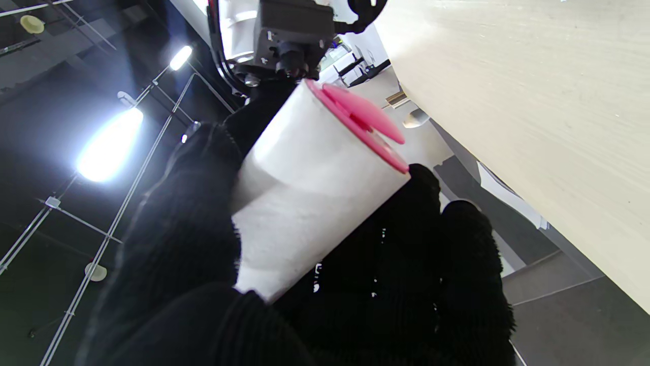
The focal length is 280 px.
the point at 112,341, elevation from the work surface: 24 cm
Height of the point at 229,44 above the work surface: 22 cm
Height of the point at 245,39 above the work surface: 21 cm
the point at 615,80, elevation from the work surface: 0 cm
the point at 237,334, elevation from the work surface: 22 cm
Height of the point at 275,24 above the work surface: 19 cm
